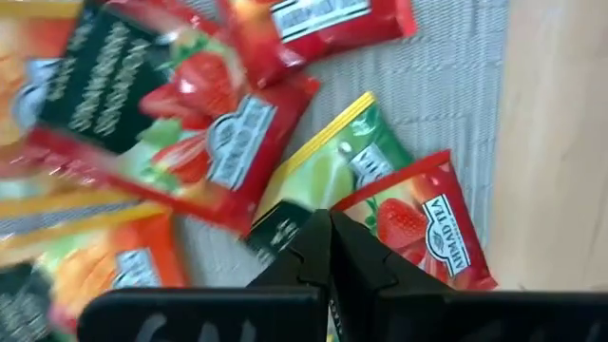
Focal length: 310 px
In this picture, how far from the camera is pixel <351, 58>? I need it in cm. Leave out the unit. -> 11.5
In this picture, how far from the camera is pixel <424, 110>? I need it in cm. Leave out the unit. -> 12.6
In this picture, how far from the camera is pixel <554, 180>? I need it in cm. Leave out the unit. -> 15.0
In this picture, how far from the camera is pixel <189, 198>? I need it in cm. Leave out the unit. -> 11.2
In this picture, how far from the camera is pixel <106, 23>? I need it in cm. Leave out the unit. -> 9.4
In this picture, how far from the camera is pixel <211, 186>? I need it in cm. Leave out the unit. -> 11.3
